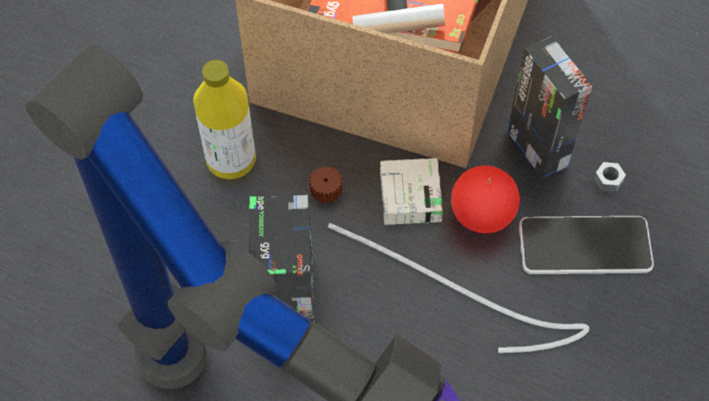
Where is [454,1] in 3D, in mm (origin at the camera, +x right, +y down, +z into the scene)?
(126, -250, 1457)

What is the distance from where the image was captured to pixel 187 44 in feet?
5.201

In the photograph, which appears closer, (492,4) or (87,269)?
(87,269)

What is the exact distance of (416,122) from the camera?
4.717ft

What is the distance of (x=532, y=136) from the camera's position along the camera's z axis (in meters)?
1.450

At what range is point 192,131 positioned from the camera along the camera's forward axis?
1.515 m

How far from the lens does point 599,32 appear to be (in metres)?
1.595

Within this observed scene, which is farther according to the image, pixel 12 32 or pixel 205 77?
pixel 12 32

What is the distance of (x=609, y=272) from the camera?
1409 mm

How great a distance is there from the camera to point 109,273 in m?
1.412

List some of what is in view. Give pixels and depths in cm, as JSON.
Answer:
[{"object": "box", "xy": [285, 247], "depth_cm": 125.1}, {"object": "bottle", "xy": [224, 122], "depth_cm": 136.7}]

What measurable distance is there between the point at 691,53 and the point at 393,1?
1.442 feet

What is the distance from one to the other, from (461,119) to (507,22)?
137mm

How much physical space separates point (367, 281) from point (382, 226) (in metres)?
0.078

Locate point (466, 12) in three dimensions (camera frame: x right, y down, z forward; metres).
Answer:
(0.139, -0.233, 1.441)

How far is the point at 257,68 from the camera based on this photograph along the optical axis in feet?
4.797

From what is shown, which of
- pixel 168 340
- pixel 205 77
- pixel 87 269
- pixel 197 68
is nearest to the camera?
pixel 168 340

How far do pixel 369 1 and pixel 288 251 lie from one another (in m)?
0.381
